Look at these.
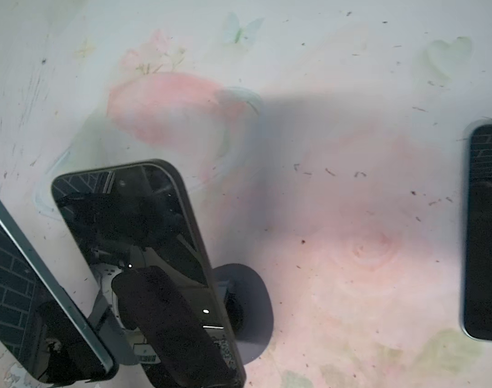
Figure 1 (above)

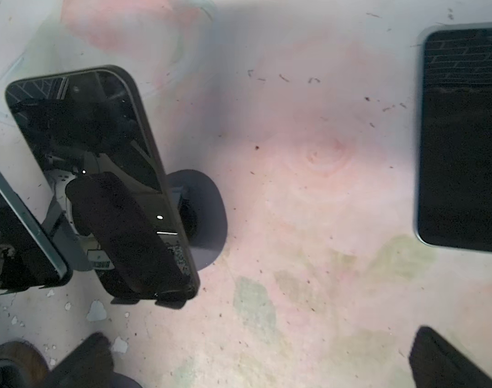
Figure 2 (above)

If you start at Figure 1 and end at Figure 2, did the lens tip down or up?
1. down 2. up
1
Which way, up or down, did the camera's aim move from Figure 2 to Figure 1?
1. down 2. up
2
